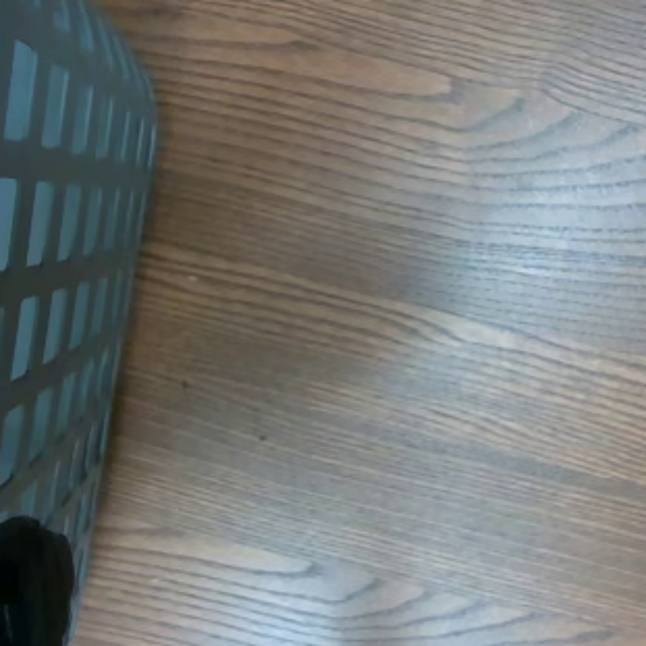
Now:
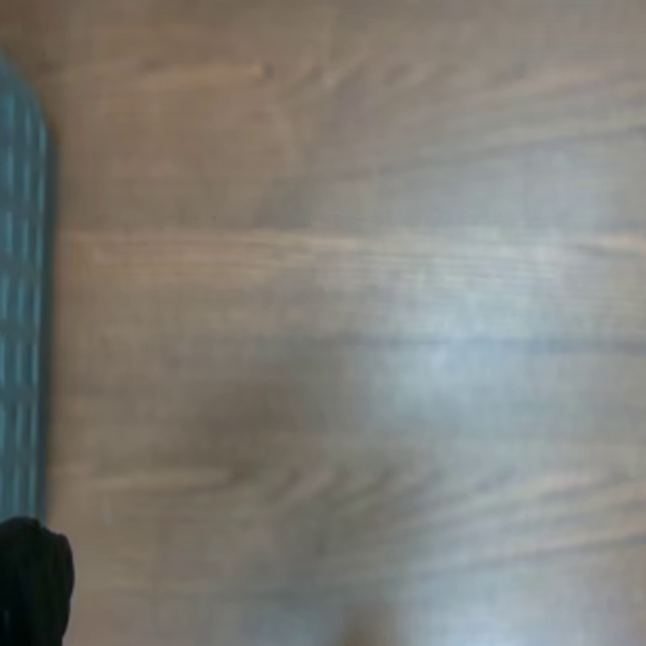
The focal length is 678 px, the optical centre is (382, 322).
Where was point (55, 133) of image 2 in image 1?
[162, 107]
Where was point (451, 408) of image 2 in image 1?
[569, 549]
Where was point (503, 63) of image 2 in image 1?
out of view
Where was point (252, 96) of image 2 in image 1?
[426, 118]
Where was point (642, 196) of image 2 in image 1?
out of view
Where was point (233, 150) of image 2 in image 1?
[387, 185]
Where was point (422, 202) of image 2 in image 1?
[604, 307]
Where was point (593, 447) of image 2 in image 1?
out of view
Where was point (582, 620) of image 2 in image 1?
out of view
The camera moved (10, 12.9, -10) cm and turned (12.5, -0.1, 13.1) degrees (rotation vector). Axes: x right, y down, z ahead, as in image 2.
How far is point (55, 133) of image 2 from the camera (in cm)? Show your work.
Same point in image 1: (162, 107)
Lens distortion: small
Corrected for the turn = (162, 107) rotated by (-12.5, 0.1, -13.1) degrees = (146, 313)
Shift in y = 313 - 133 = 180 px
Pixels from centre = 313 - 322 = -9 px
Depth = (focal length * move down - pixels from centre * move ahead) / shift = (678 * 12.9 - (-9) * (-10)) / 180 = (8746.2 - 90) / 180 = 8656.2 / 180 = 48.1 cm
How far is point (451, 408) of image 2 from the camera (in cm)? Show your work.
Same point in image 1: (569, 549)
Lens distortion: small
Corrected for the turn = (569, 549) rotated by (-12.5, 0.1, -13.1) degrees = (658, 672)
Shift in y = 672 - 408 = 264 px
Pixels from centre = 672 - 322 = 350 px
Depth = (focal length * move down - pixels from centre * move ahead) / shift = (678 * 12.9 - 350 * (-10)) / 264 = (8746.2 - (-3500)) / 264 = 12246.2 / 264 = 46.4 cm
